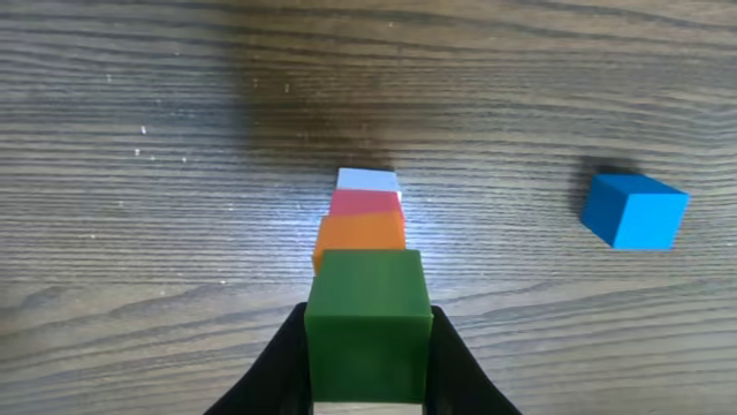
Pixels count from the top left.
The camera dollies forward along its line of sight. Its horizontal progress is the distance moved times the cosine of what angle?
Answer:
68 deg
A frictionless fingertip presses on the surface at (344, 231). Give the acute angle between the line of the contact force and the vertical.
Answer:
84 deg
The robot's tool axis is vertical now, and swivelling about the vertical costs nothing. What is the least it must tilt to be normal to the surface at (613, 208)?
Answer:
89 deg
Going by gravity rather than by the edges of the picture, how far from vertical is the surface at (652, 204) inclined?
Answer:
86 deg
